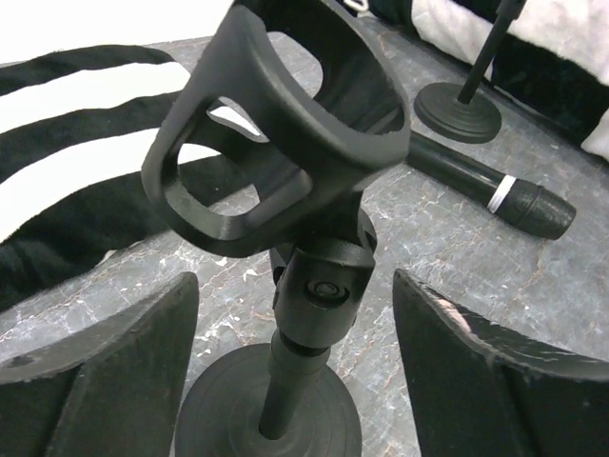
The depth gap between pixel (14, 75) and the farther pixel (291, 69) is one hundred sixty-five millimetres.
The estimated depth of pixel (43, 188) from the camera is two hundred ninety-eight millimetres.
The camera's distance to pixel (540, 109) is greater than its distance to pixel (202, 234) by four hundred thirty-eight millimetres.
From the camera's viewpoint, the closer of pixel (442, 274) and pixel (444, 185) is pixel (442, 274).
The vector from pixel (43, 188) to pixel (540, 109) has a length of five hundred fifty-six millimetres.
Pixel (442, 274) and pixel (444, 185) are one hundred twenty millimetres apart.
